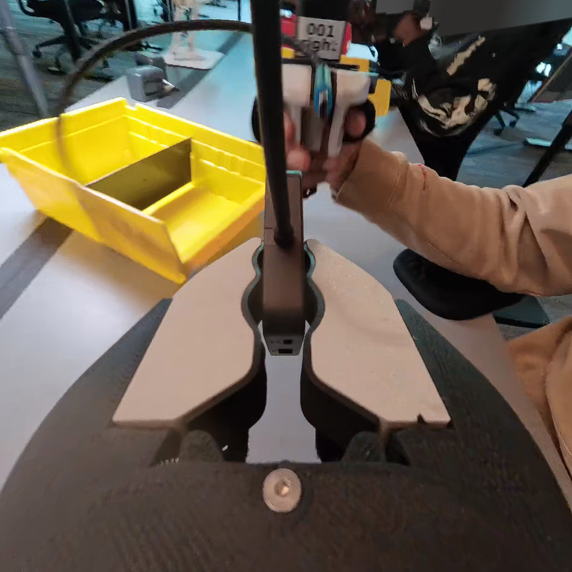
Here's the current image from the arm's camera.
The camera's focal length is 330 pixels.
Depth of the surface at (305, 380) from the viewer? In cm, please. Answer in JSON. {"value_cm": 7.6}
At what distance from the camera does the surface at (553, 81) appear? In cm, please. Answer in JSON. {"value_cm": 65.8}
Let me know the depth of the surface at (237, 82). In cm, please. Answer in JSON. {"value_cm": 91.0}
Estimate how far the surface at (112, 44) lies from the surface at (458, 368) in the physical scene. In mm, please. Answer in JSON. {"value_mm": 319}
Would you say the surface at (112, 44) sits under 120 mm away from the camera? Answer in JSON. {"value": false}
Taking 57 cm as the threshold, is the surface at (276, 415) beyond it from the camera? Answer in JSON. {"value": false}
